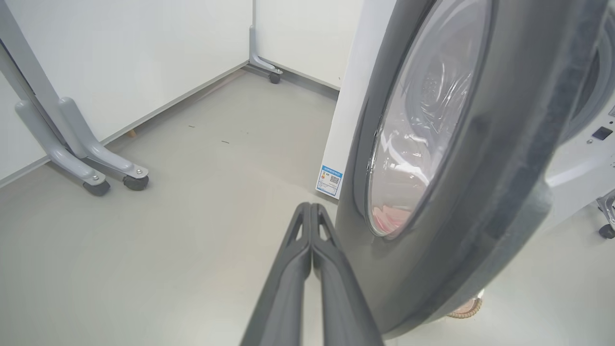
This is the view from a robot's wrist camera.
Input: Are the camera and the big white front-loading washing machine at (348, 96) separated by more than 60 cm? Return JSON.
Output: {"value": false}
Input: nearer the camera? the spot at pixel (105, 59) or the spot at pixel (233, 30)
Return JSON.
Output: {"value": "spot at pixel (105, 59)"}
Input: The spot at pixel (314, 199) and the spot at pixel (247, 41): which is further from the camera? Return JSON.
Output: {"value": "spot at pixel (247, 41)"}
